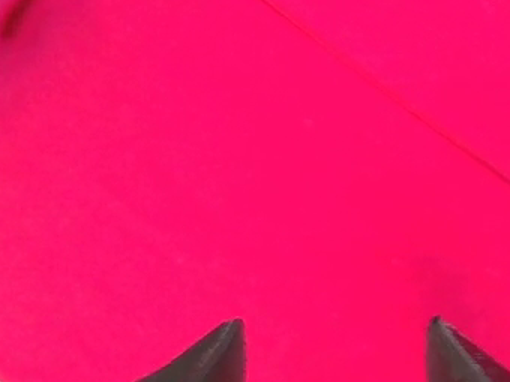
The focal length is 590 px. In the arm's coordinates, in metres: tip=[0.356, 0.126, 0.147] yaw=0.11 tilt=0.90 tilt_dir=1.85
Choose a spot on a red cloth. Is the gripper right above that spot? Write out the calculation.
Red cloth: pixel (335, 122)
Spot straight below the gripper: (394, 305)
Gap right in the picture ≈ -0.029 m
Gap up in the picture ≈ 0.089 m
Picture right, in the arm's axes = (cos(yaw), sin(yaw)) = (cos(0.11), sin(0.11)) = (0.994, 0.110)
Picture up, in the arm's axes = (-sin(yaw), cos(yaw)) = (-0.110, 0.994)
Move = gap right × picture right + gap up × picture up = -0.029 × (0.994, 0.110) + 0.089 × (-0.110, 0.994) = (-0.039, 0.085) m
Target = tip + move = (0.356, 0.126) + (-0.039, 0.085) = (0.317, 0.211) m
Length of the move = √((-0.039)² + 0.085²) = 0.094 m
Lined up (within 0.02 m)? 0.094 ≥ 0.02, so no
